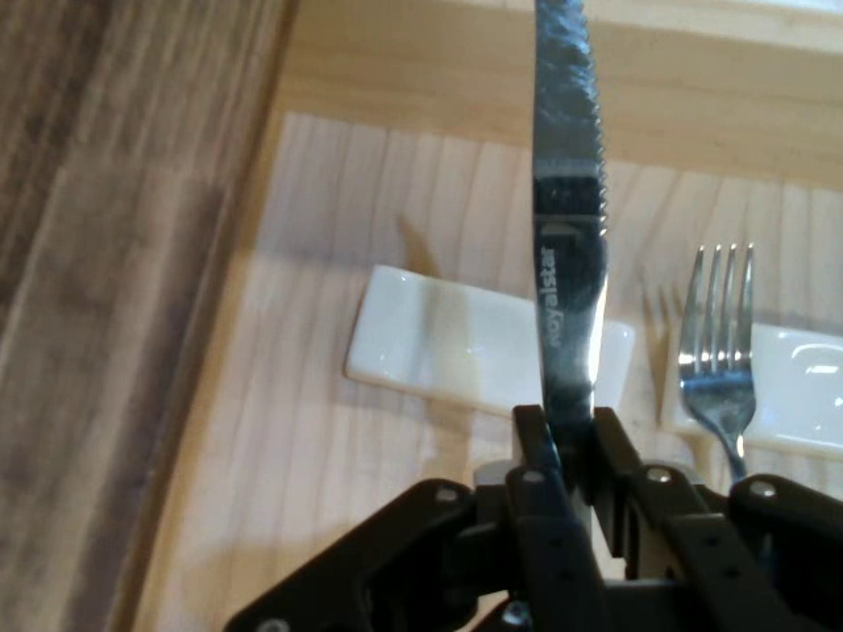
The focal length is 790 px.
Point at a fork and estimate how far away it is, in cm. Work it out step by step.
Location: (715, 348)
Edge pixels: (678, 364), (749, 363)
Size in pixels = sqrt((749 - 678)^2 + (364 - 363)^2) = 71 px
True size: about 2.5 cm
Depth = focal length * true size / size in pixels = 790 * 2.5 / 71 = 27.8 cm
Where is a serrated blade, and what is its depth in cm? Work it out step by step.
Location: (569, 217)
Edge pixels: (534, 230), (604, 228)
Size in pixels = sqrt((604 - 534)^2 + (230 - 228)^2) = 70 px
True size: about 1.4 cm
Depth = focal length * true size / size in pixels = 790 * 1.4 / 70 = 15.8 cm
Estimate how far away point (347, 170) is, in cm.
34.3
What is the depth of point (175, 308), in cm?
21.4
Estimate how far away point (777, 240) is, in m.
0.32
